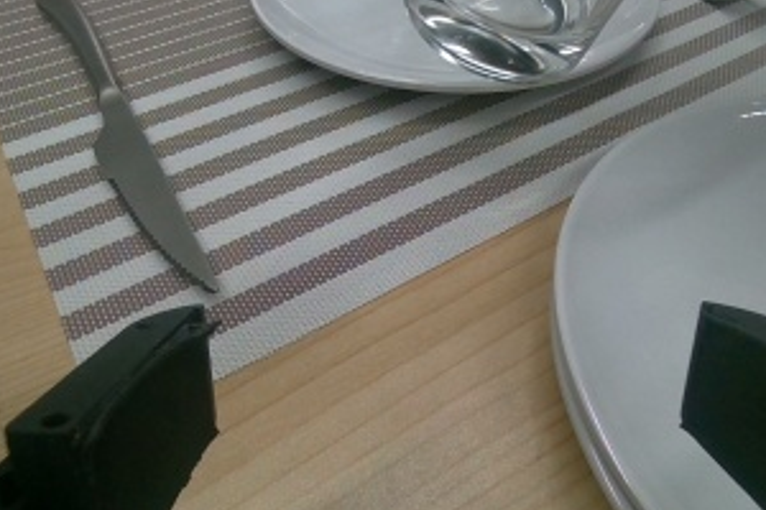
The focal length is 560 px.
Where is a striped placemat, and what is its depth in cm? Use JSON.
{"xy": [348, 179], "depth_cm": 21.2}
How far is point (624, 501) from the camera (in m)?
0.124
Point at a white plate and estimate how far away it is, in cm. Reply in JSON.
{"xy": [348, 31], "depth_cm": 26.5}
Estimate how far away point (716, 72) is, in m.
0.254
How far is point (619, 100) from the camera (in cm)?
24.2
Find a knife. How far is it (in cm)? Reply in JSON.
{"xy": [126, 156], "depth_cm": 21.4}
